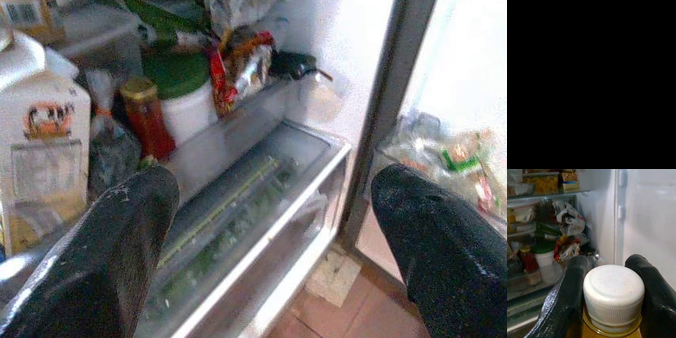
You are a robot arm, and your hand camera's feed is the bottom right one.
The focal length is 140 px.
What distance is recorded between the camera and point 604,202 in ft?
1.444

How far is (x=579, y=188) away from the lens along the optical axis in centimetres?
57.3

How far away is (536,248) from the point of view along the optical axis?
53.8 centimetres

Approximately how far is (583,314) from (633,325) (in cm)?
2.4

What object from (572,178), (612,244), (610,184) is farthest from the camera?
(572,178)

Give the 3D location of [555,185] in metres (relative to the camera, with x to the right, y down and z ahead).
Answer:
(-0.136, -0.258, 0.544)

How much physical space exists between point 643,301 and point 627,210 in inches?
12.13

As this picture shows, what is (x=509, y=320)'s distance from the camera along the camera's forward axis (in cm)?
50.2

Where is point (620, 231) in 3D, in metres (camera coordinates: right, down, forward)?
(0.078, -0.059, 0.383)

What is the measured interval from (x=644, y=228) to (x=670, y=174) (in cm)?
10.7

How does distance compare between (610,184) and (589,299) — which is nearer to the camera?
(589,299)

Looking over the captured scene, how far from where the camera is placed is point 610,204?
0.416 m

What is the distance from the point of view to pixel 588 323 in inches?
2.63

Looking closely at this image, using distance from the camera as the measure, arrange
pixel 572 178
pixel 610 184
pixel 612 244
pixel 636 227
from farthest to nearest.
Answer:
1. pixel 572 178
2. pixel 612 244
3. pixel 610 184
4. pixel 636 227

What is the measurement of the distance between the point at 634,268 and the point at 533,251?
512 mm

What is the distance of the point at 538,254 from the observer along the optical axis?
540mm

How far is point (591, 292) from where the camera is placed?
0.204 feet

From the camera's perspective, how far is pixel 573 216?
0.550 m

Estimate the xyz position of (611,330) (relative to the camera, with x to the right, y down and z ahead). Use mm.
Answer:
(9, 34, 63)

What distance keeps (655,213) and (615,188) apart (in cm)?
16.7

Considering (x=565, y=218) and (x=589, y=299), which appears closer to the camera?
(x=589, y=299)

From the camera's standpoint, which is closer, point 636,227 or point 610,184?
point 636,227

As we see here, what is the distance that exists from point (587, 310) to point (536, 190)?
1.863 ft
